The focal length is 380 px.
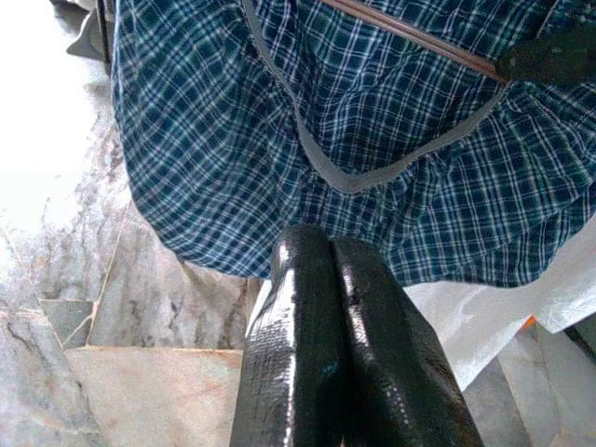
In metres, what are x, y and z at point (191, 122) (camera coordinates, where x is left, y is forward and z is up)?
(0.089, 0.304, 0.082)

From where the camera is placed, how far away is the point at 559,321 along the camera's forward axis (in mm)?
513

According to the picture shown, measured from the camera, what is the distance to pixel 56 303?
0.765 m

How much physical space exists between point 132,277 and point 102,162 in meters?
0.370

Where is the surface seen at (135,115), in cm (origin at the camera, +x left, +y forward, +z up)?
(13.7, 31.2, 9.0)

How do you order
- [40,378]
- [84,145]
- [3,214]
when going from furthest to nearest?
1. [84,145]
2. [3,214]
3. [40,378]

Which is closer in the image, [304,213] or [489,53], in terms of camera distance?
[489,53]

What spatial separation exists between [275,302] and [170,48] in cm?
26.8

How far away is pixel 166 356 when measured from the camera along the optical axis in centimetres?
75.4

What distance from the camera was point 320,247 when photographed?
0.272 ft

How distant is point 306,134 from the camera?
0.302 m

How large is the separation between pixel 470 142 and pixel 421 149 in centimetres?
4.0

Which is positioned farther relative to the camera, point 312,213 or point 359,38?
point 312,213

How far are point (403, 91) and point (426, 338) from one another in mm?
255

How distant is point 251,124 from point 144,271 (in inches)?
25.52

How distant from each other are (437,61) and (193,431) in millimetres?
716

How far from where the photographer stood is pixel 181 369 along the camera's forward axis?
74.7 cm

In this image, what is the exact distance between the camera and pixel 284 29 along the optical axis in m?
0.268

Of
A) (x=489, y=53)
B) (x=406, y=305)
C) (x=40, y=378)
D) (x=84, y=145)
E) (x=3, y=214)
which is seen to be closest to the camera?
(x=406, y=305)

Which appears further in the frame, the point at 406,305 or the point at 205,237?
the point at 205,237

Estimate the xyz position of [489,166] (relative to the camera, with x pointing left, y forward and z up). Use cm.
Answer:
(-15.2, 30.2, 4.7)

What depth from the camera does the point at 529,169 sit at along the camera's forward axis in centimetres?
29.4

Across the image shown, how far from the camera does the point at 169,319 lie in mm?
797
